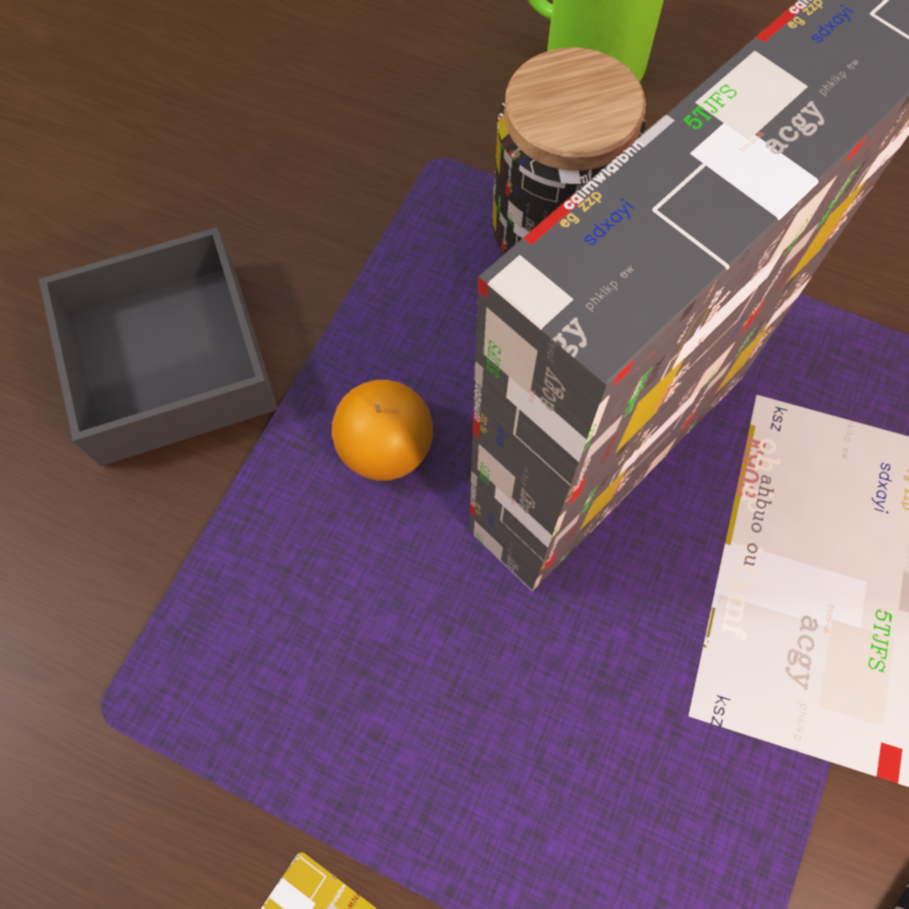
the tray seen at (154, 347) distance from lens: 57 centimeters
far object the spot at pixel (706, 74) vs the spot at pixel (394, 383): The spot at pixel (706, 74)
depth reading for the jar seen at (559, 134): 49 centimeters
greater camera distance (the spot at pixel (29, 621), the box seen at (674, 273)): The spot at pixel (29, 621)
